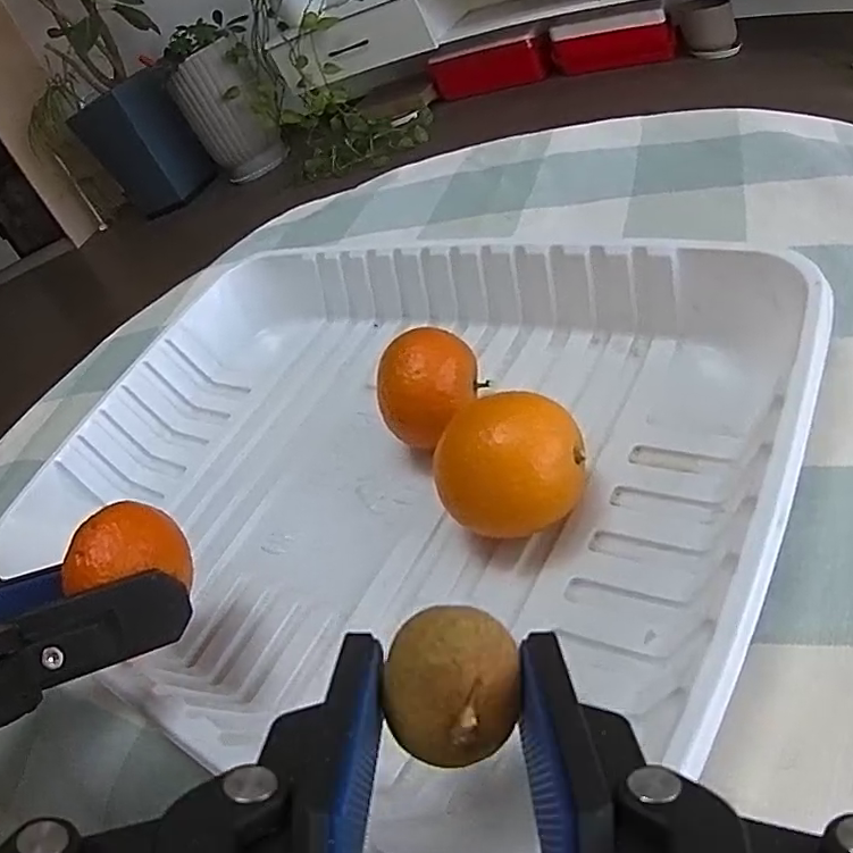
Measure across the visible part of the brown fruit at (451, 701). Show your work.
Physical size ≈ 2.8 cm
Edge pixels: (451, 605), (451, 768)
Size in the image = 768 - 605 = 163 px
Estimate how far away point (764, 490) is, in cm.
13.8
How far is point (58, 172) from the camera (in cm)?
248.1
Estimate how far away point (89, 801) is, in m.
0.18
